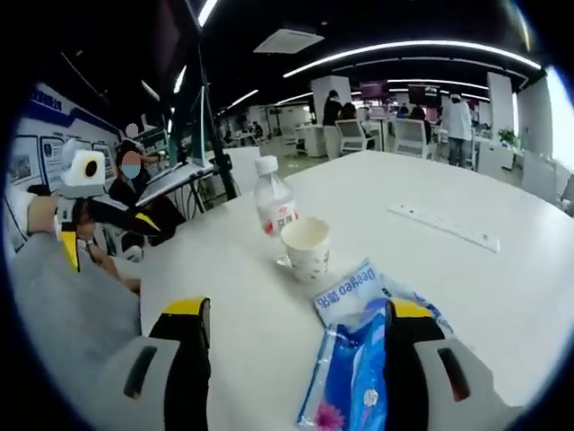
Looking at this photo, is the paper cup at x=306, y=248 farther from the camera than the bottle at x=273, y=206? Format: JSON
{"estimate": false}
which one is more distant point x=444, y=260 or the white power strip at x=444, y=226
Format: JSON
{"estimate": "white power strip at x=444, y=226"}
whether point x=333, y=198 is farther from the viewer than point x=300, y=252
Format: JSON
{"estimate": true}
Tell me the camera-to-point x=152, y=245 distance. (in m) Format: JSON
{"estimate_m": 0.447}
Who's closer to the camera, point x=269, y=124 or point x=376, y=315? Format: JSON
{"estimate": "point x=376, y=315"}
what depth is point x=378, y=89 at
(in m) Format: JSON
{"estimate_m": 2.489}
